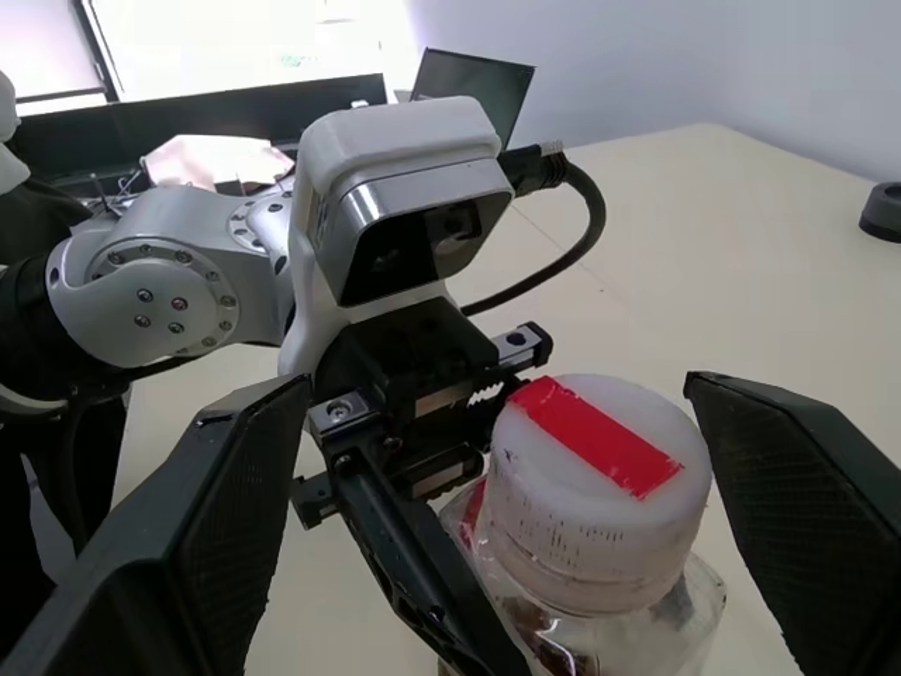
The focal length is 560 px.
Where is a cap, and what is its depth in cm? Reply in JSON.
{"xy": [599, 478], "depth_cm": 9.0}
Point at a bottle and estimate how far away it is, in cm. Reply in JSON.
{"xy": [577, 531], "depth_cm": 8.6}
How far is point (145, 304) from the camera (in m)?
0.21
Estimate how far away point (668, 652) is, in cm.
10.2
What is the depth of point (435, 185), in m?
0.12
